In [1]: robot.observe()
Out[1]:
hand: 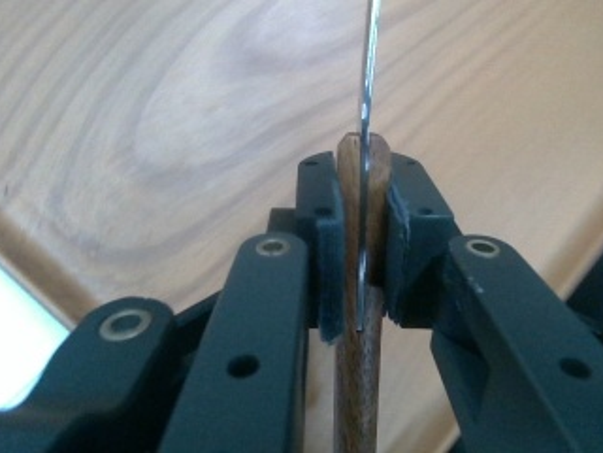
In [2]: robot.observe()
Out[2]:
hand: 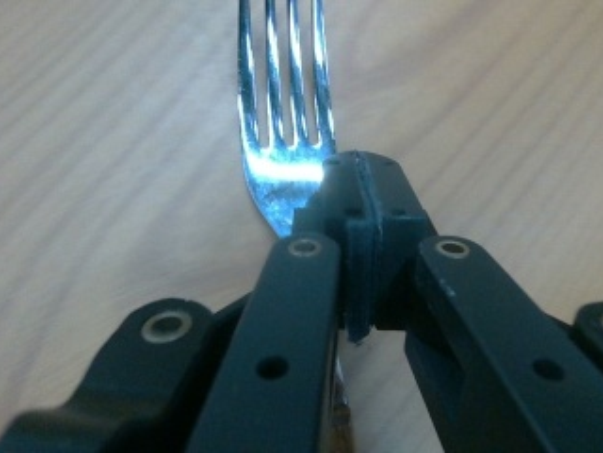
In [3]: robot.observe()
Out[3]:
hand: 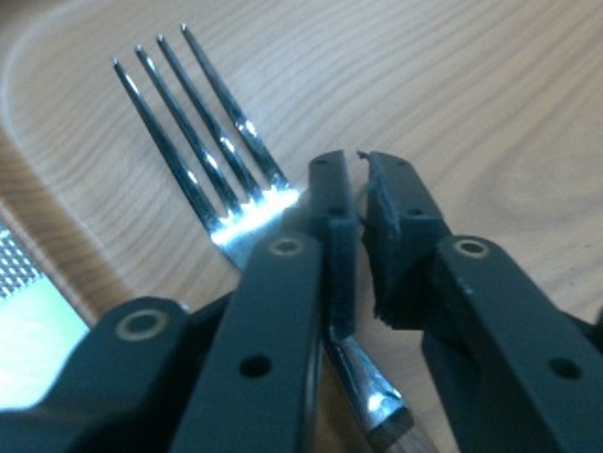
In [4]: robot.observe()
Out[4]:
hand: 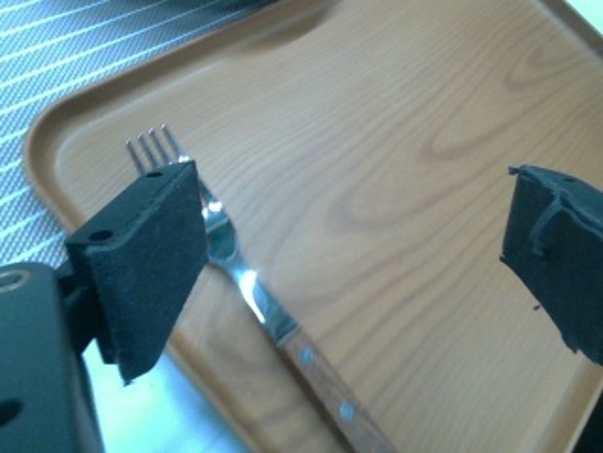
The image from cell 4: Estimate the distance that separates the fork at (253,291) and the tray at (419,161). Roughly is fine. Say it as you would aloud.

twelve centimetres

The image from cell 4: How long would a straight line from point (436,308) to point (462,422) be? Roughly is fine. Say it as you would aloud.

five centimetres

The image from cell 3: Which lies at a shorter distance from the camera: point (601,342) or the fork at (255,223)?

point (601,342)

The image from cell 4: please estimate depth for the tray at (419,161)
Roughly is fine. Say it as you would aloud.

twenty-three centimetres

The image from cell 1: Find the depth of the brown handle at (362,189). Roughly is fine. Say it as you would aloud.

nine centimetres

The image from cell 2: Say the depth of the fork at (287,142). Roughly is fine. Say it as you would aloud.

eleven centimetres

